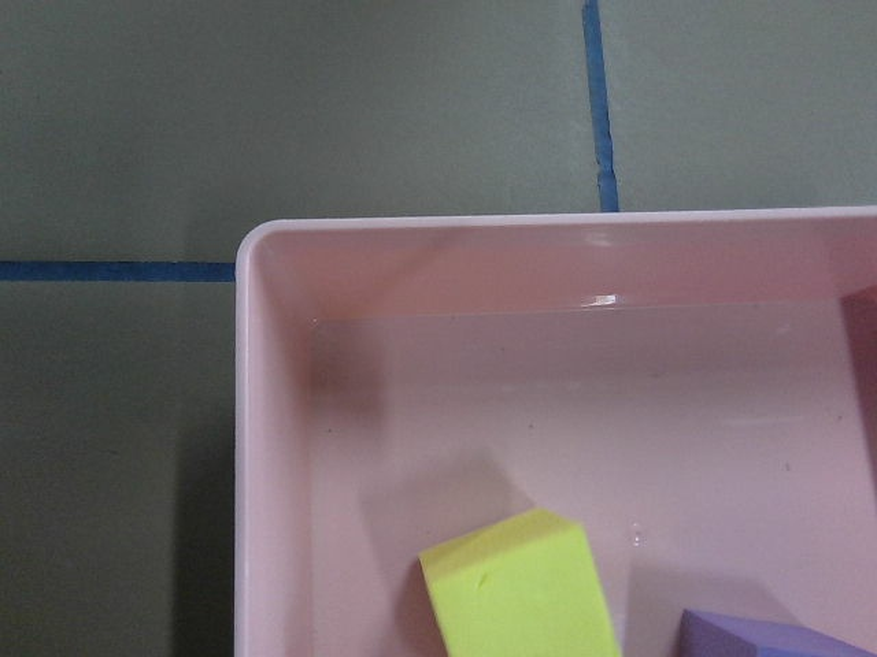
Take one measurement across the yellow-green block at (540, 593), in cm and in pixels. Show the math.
Real size ≈ 6.3 cm
Opposite edges: (438, 624), (598, 576)
Size in the image = √((598 - 438)² + (624 - 576)²) = 167 px
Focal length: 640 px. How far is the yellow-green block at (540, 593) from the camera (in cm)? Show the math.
Distance = focal length · real size / size in the image = 640 · 6.3 / 167 = 24.1 cm
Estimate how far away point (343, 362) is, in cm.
31.2
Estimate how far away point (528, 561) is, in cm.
24.0
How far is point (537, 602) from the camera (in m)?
0.24
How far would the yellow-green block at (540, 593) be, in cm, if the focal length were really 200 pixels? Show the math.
Distance = focal length · real size / size in the image = 200 · 6.3 / 167 = 7.5 cm
